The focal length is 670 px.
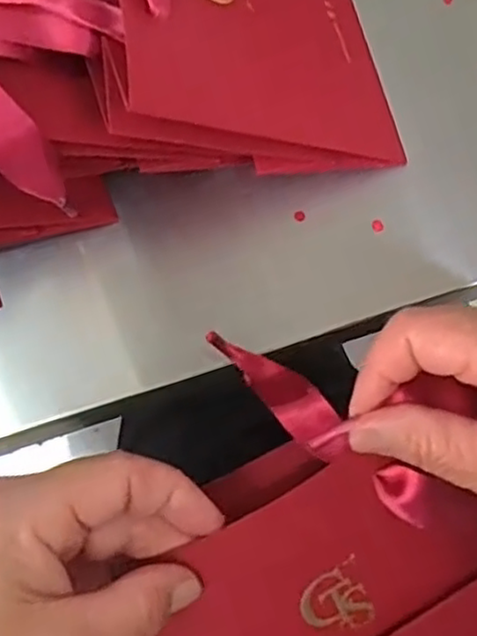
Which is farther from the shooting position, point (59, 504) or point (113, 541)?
point (113, 541)

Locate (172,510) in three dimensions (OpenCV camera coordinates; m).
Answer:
(-0.023, 0.064, 0.233)

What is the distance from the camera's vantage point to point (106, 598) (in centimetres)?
21.3

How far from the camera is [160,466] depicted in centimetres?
23.0

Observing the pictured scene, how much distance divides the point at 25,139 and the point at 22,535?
12.2cm

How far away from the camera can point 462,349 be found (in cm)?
22.5

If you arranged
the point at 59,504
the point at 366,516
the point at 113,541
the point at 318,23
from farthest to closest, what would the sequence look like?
the point at 318,23 → the point at 366,516 → the point at 113,541 → the point at 59,504

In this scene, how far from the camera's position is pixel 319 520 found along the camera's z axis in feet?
0.858

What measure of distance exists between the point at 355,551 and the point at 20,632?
12.6 cm

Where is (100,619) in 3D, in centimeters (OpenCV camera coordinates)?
(-4.1, 8.9, 20.8)

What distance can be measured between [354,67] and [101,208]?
0.128 metres

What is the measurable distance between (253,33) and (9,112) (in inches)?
4.08

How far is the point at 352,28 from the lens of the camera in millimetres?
305

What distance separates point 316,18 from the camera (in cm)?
28.7

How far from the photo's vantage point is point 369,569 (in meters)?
0.267

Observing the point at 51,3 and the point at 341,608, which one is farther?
the point at 341,608

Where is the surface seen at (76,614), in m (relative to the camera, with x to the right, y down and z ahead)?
(-0.048, 0.086, 0.204)

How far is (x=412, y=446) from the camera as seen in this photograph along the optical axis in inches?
9.55

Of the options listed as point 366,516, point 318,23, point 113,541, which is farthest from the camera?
point 318,23

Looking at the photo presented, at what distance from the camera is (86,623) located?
20.4 centimetres

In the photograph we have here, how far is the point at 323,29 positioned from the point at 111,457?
0.658 ft

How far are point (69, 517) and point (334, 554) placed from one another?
10.7 cm
